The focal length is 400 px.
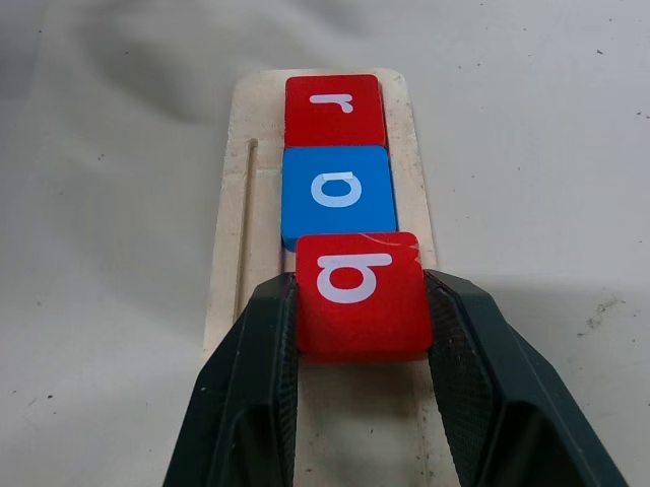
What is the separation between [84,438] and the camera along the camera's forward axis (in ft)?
0.31

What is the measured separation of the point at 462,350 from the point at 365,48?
5.12 inches

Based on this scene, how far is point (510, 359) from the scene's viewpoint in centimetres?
6.4

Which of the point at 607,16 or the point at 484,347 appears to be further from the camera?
the point at 607,16

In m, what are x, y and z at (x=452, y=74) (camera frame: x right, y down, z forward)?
(0.050, -0.064, 0.151)

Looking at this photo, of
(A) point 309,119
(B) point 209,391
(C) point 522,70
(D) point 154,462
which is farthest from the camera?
(C) point 522,70

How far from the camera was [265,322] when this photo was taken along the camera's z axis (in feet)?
0.24

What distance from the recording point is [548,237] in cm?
11.8

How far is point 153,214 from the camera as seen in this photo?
12.3 cm

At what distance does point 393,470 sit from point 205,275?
6.9 centimetres

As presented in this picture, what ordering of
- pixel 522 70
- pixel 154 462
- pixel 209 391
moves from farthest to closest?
1. pixel 522 70
2. pixel 154 462
3. pixel 209 391

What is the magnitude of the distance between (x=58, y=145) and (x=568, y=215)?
0.17 metres

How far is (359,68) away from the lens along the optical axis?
151mm

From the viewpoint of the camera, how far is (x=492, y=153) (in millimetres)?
133

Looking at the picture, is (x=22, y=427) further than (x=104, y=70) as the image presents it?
No

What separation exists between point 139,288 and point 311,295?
0.175ft

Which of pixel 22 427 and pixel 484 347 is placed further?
pixel 22 427

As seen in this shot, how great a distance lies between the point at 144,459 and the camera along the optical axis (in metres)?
0.09

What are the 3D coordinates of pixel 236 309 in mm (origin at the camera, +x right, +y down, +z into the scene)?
(-22, 17, 104)

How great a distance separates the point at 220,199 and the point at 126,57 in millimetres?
86

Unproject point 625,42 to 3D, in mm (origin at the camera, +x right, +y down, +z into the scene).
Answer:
(123, -82, 160)

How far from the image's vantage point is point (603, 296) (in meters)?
0.11

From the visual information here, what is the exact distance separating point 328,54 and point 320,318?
0.11 m
